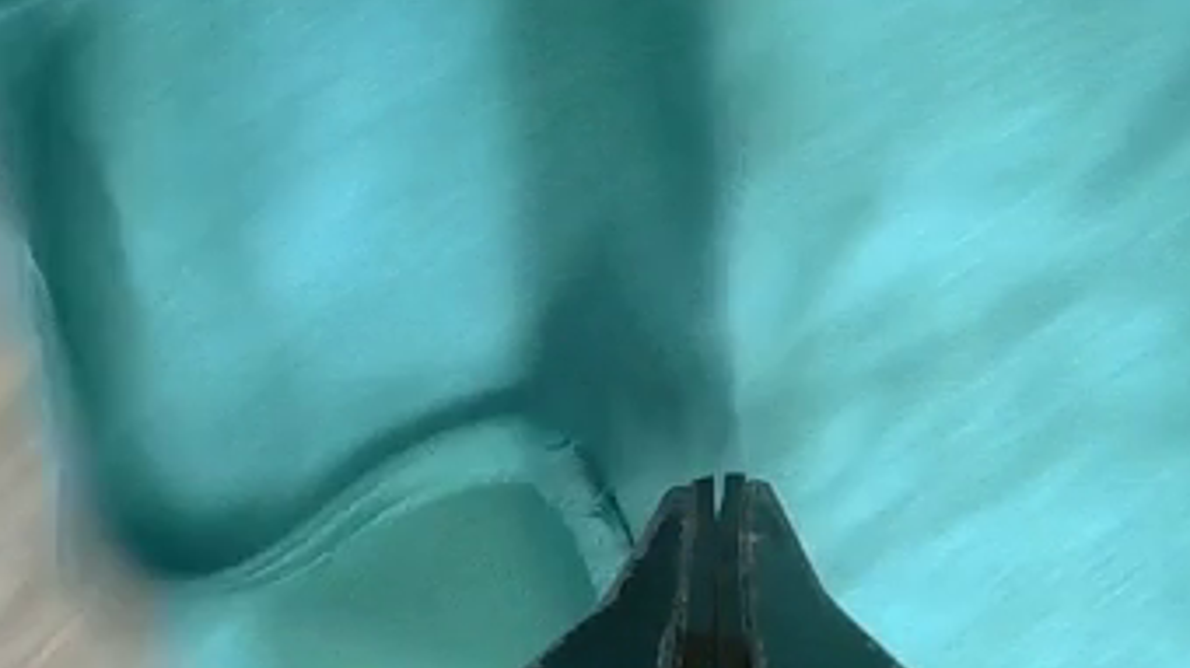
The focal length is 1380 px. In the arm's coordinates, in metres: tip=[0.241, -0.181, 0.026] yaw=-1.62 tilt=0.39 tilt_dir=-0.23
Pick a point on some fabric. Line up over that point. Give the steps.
Fabric: at (1107, 47)
Going straight down, the gripper lands at: (708, 427)
Gap right in the image ≈ 0.043 m
Gap up in the image ≈ 0.046 m
Image right, in the arm's axes = (cos(yaw), sin(yaw)) = (cos(-1.62), sin(-1.62)) = (-0.049, -0.999)
Image up, in the arm's axes = (-sin(yaw), cos(yaw)) = (0.999, -0.049)
Move = gap right × image right + gap up × image up = 0.043 × (-0.049, -0.999) + 0.046 × (0.999, -0.049) = (0.044, -0.045) m
Goal = tip + move = (0.241, -0.181) + (0.044, -0.045) = (0.285, -0.226) m
Length of the move = √(0.044² + (-0.045)²) = 0.063 m
Lined up before the move (within 0.02 m)? 0.063 ≥ 0.02, so no
